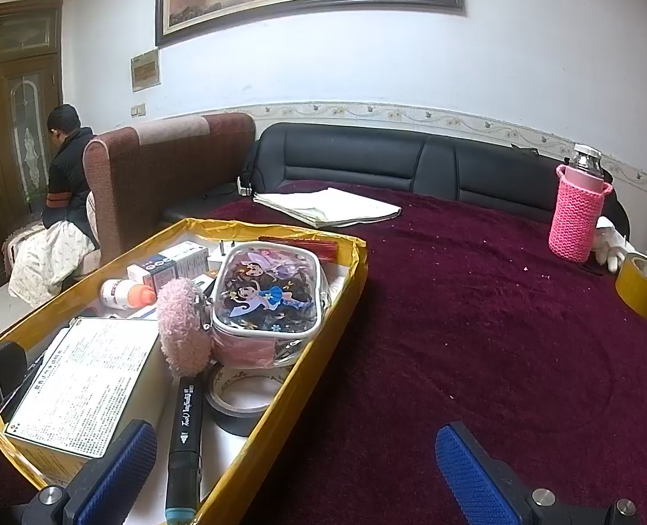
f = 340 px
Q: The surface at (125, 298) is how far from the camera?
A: ~259 millimeters
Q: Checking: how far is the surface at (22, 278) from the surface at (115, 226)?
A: ~713 millimeters
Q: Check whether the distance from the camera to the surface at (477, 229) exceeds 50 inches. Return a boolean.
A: false
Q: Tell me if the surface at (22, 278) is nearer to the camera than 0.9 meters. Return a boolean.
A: false
